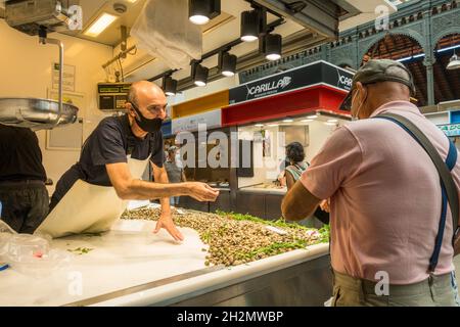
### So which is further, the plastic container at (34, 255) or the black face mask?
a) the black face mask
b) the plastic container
a

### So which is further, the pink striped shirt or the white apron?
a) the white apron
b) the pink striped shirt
a

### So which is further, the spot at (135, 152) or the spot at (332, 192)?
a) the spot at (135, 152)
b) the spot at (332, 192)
a

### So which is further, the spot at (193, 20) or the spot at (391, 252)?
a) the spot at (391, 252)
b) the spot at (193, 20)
b

